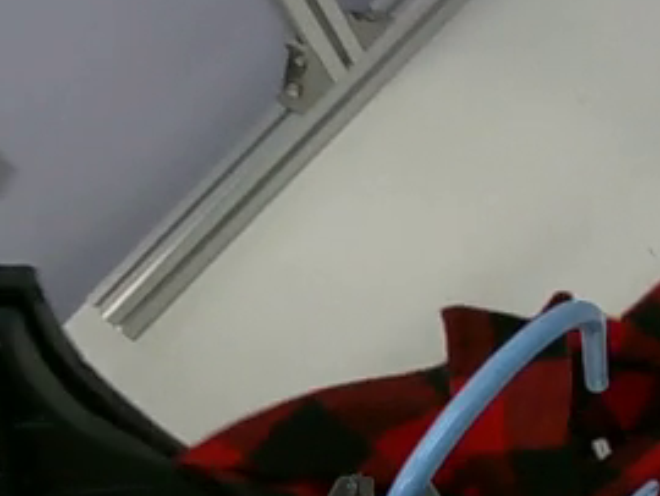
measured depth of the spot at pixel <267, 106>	96 cm
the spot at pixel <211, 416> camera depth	75 cm
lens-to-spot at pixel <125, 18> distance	83 cm
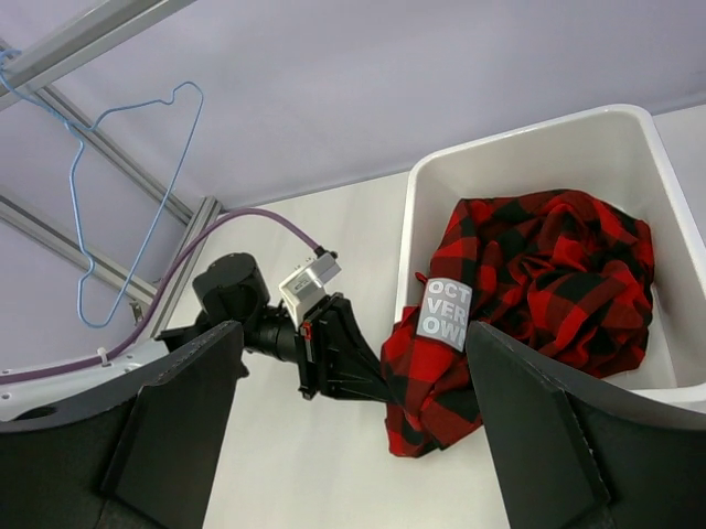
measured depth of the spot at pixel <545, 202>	50 cm
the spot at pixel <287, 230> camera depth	92 cm
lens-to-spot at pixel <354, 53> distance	69 cm
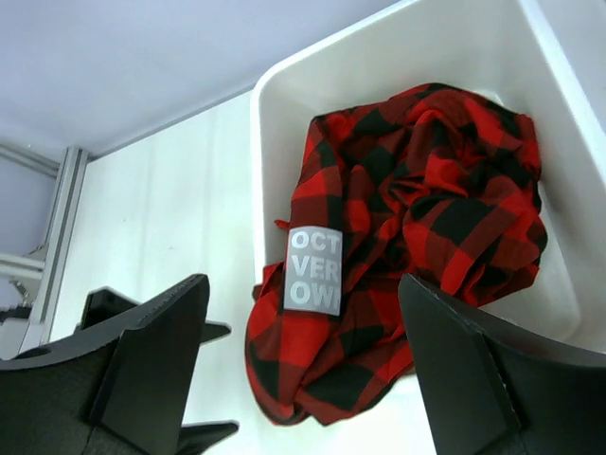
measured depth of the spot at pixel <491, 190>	29 cm
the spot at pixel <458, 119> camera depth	33 cm
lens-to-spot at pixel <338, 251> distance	32 cm
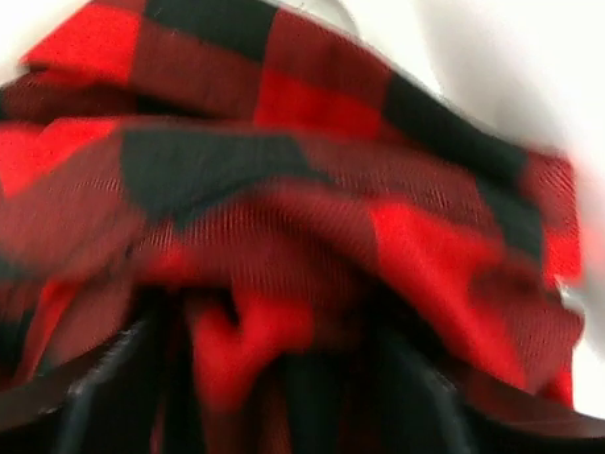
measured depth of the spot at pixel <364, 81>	14 cm
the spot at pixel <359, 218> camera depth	10 cm
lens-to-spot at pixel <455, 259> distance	11 cm
